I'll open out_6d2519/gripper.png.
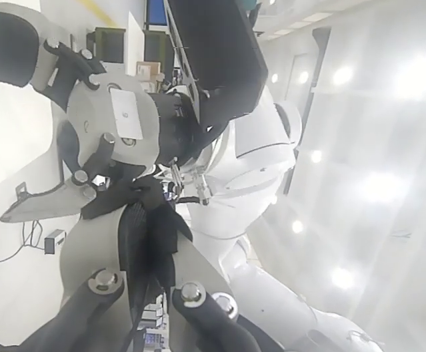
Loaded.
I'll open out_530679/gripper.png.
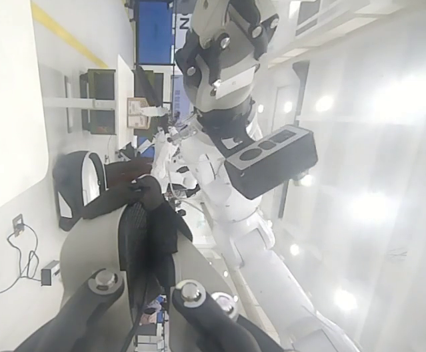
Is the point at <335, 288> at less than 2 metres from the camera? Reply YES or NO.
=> NO
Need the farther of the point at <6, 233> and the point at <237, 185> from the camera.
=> the point at <6, 233>
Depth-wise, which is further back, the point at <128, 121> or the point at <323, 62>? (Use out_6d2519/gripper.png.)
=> the point at <323, 62>
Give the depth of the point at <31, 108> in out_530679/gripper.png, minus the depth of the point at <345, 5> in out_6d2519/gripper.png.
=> -5.36 metres
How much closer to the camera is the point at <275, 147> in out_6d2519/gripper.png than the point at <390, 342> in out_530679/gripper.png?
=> 4.23 metres
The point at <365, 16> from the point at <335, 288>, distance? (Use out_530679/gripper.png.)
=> 4.22 metres
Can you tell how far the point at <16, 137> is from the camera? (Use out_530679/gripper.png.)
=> 0.47 metres
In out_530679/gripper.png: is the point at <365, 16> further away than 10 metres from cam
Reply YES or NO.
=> NO
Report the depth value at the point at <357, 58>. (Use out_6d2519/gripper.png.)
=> 5.79 metres
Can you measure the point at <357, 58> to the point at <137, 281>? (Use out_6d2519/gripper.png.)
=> 6.41 metres
